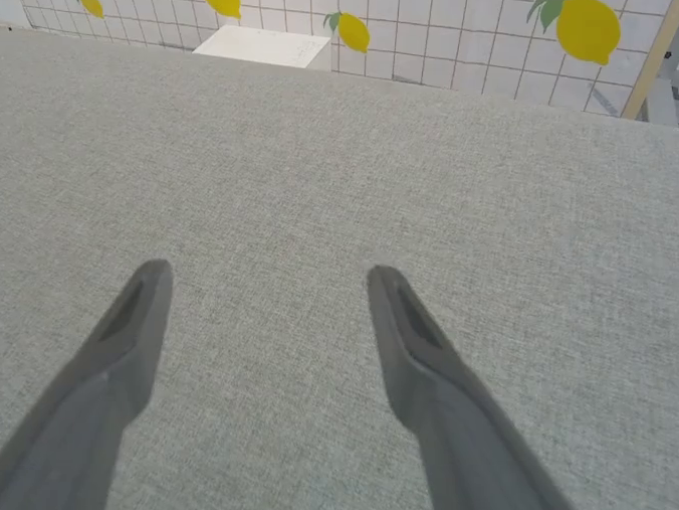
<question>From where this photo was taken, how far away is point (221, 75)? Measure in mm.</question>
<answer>341 millimetres</answer>
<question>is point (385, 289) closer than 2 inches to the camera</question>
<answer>no</answer>
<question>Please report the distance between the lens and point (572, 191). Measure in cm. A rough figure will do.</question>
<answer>26 centimetres</answer>
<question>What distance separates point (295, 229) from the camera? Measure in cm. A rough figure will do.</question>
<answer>23 centimetres</answer>
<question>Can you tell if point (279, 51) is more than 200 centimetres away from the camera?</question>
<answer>no</answer>
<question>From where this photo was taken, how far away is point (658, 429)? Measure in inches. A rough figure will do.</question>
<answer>7 inches</answer>
